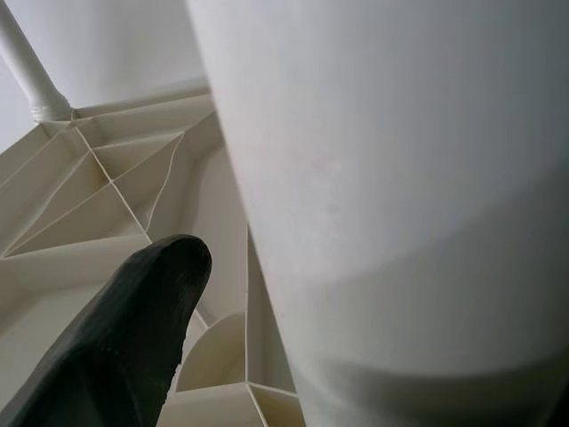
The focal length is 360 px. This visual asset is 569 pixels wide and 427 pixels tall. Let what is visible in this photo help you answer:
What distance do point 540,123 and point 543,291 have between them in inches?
1.11

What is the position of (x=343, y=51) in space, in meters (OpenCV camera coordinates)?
(0.010, -0.026, 0.060)

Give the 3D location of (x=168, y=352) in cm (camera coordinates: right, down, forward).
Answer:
(-2.3, 2.9, 7.2)

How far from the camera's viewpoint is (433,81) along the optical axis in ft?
0.178

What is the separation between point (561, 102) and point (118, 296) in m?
0.080

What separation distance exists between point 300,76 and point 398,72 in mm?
16

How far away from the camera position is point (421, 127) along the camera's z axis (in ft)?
0.182

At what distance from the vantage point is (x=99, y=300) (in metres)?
0.067

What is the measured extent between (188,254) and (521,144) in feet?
0.229

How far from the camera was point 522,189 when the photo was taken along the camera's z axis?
57 mm

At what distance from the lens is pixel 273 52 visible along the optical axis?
0.065m

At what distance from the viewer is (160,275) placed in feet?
0.242

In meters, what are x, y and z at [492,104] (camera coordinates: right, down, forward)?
(0.031, -0.016, 0.054)

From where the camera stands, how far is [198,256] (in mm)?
90

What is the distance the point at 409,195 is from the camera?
61 mm

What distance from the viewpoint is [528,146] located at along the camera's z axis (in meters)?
0.054
